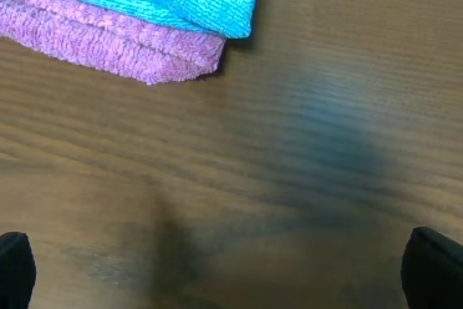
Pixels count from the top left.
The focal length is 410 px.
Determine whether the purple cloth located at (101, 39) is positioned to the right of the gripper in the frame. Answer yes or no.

No

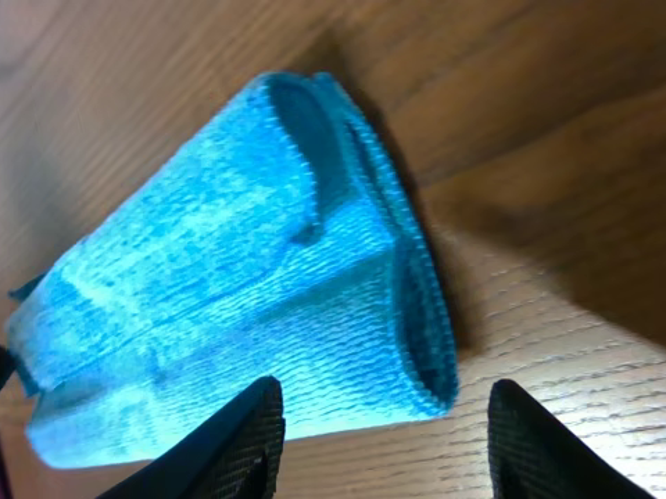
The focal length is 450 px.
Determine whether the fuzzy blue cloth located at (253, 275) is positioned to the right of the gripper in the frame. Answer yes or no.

No

